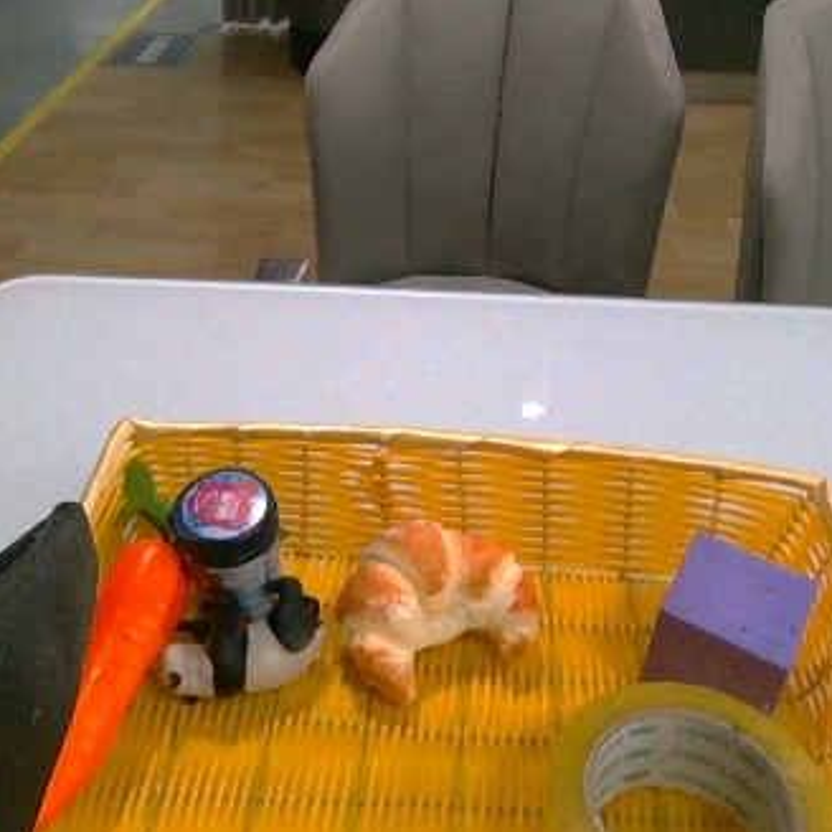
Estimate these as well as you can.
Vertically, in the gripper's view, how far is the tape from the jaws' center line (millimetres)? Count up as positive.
-285

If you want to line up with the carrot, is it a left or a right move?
left

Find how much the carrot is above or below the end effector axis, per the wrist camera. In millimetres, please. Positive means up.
-261

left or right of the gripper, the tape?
right

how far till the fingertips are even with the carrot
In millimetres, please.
250

